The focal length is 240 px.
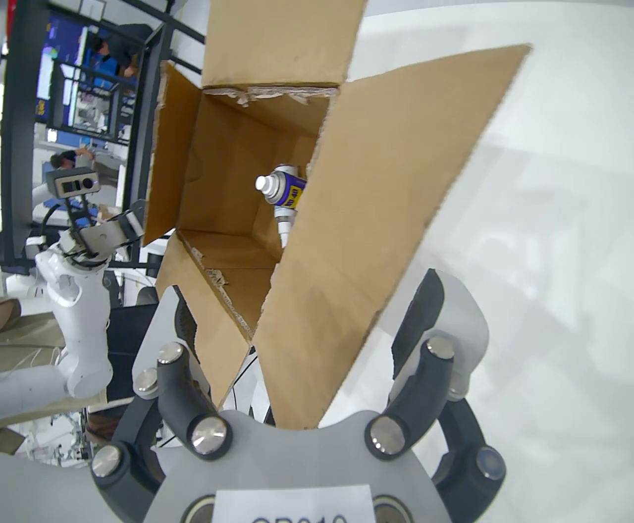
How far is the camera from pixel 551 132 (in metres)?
0.198

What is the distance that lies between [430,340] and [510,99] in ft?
0.921

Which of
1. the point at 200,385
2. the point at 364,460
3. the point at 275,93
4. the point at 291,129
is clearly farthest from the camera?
the point at 291,129

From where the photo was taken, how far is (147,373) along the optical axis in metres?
0.075

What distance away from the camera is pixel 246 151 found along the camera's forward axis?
432 millimetres

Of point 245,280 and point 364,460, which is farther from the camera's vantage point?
point 245,280

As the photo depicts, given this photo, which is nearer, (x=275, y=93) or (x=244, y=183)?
(x=275, y=93)

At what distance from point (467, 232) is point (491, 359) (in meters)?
0.128

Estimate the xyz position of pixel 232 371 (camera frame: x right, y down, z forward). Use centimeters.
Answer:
(-8.7, 11.2, 24.0)

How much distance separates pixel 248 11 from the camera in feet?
0.772

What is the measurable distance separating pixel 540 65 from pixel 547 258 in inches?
7.24

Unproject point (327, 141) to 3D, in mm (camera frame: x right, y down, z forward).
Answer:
(6, -81, 159)

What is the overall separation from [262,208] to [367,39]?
0.332 metres

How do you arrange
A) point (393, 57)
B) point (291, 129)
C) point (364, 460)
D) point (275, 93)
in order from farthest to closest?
point (291, 129)
point (393, 57)
point (275, 93)
point (364, 460)

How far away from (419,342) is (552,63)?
0.304m

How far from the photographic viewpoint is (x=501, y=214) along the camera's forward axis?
0.225 meters

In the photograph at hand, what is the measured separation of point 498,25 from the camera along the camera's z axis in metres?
0.221

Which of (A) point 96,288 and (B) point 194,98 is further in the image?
(A) point 96,288

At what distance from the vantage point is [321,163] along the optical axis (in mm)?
163

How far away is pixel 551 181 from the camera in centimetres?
20.0

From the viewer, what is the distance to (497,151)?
227 millimetres

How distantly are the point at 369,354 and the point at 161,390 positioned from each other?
0.298m

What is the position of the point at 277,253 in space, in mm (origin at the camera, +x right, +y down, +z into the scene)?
(-75, -13, 448)
